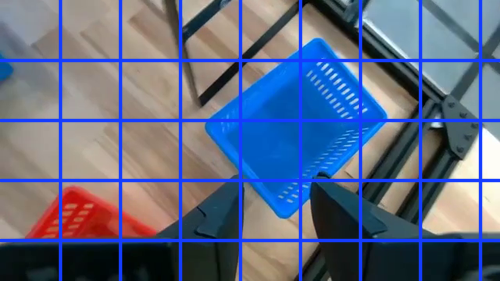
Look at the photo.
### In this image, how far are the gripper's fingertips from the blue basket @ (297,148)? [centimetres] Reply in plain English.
Close to 20cm.

